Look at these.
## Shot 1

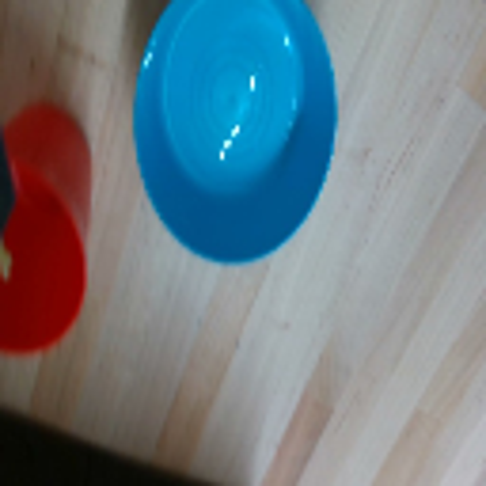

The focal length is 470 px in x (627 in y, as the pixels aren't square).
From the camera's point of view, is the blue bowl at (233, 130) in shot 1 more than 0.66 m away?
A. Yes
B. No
B
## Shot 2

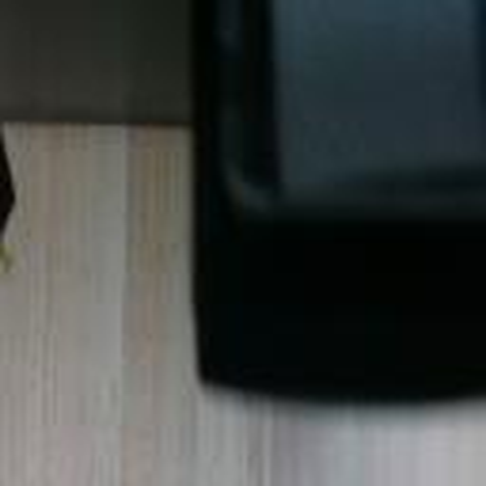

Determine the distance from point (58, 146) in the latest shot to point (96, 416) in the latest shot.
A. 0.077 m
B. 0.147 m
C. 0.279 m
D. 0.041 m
A
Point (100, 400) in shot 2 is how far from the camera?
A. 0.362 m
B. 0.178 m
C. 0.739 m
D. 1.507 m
B
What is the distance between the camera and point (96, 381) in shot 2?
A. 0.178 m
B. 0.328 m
A
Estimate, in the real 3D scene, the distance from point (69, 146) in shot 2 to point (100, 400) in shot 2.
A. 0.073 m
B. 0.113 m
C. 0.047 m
A
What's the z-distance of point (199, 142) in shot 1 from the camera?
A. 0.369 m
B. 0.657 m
A
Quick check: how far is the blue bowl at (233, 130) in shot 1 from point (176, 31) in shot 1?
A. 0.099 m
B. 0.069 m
B
